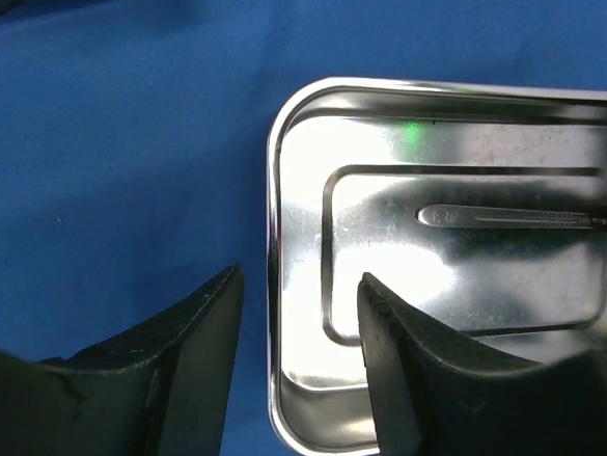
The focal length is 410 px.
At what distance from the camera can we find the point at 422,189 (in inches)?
8.34

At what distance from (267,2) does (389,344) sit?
0.161 meters

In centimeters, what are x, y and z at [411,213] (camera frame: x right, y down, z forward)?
(5.6, -0.8, 21.2)

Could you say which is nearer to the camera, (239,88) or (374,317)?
(374,317)

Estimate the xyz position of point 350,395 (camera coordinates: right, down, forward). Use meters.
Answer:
(0.025, 0.089, 0.215)

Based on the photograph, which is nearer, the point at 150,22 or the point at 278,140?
the point at 278,140

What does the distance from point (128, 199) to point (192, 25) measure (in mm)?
83

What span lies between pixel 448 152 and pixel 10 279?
0.219 metres

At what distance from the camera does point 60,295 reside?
18.7cm

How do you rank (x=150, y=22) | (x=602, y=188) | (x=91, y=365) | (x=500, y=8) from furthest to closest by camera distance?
1. (x=602, y=188)
2. (x=500, y=8)
3. (x=150, y=22)
4. (x=91, y=365)

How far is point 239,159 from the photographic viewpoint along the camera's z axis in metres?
0.193

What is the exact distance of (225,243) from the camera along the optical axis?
0.197 m

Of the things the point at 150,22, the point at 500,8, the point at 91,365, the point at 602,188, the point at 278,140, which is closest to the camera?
the point at 91,365

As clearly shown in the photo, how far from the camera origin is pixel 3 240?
18.0 cm

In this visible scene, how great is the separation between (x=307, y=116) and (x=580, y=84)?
0.504ft

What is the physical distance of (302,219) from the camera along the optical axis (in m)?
0.202

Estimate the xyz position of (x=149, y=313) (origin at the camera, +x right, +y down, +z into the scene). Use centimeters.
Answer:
(-7.4, 4.1, 19.5)

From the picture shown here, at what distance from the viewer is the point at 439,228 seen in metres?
0.216

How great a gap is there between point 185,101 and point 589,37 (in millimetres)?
216

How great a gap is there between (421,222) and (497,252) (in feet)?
0.159

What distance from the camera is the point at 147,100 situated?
0.595ft

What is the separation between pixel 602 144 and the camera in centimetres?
22.5

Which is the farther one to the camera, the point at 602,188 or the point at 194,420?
the point at 602,188
